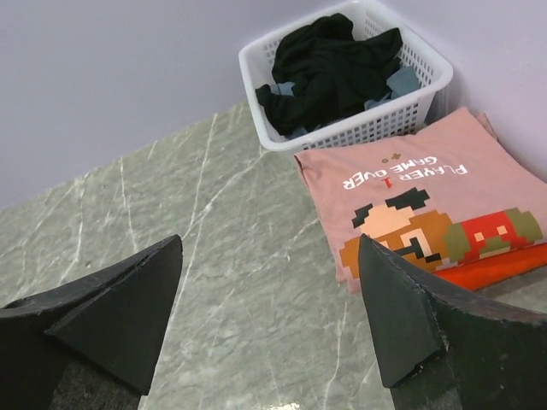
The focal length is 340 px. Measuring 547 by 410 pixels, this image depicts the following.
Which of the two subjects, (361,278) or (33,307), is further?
(361,278)

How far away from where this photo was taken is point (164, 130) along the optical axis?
752mm

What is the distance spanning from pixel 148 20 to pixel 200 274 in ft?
1.51

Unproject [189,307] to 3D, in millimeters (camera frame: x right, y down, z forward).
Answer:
(-124, 143, 456)

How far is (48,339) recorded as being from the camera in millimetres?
65

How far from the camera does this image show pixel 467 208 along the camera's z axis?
317 mm

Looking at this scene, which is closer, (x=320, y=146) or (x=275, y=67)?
(x=320, y=146)

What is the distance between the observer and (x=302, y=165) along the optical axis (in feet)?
1.35

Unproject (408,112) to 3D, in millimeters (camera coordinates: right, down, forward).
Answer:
(168, -119, 436)

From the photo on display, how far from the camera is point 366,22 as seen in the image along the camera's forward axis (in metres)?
0.62

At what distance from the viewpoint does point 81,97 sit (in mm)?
662

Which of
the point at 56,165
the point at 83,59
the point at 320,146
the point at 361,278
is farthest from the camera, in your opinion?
the point at 56,165

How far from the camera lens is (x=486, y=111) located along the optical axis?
40.7 centimetres

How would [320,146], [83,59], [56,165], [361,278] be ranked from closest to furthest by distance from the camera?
[361,278], [320,146], [83,59], [56,165]

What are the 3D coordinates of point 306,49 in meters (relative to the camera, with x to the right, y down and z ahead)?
(0.045, -0.267, 0.578)

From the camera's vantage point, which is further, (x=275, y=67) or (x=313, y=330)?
(x=275, y=67)

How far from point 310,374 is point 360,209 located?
7.23 inches

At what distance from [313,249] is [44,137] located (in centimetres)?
63.0

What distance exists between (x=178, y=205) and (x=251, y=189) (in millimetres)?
141

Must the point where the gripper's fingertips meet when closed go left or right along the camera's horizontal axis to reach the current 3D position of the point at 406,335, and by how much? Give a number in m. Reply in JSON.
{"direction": "right", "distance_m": 0.040}

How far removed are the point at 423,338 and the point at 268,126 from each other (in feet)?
1.45

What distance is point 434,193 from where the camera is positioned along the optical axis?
0.34 m

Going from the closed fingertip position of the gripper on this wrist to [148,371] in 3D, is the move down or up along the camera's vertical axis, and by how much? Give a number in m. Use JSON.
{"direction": "down", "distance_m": 0.039}

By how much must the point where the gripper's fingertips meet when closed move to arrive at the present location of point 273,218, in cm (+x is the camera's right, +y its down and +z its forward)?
(-0.6, 0.4, 35.5)

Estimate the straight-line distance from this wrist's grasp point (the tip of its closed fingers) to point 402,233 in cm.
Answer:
21.4

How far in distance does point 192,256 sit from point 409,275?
451 millimetres

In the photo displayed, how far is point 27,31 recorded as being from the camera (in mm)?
563
